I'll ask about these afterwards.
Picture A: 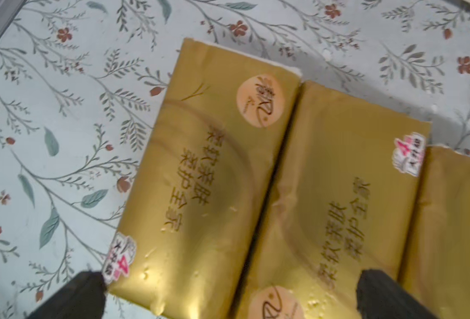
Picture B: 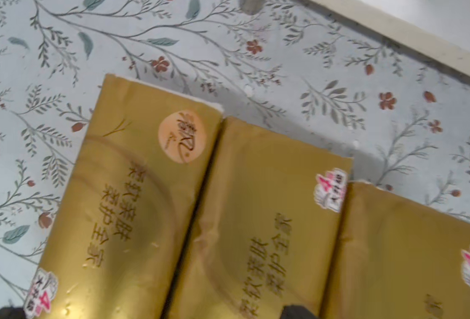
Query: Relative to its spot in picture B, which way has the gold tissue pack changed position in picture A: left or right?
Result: right
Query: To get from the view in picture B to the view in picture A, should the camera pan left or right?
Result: left
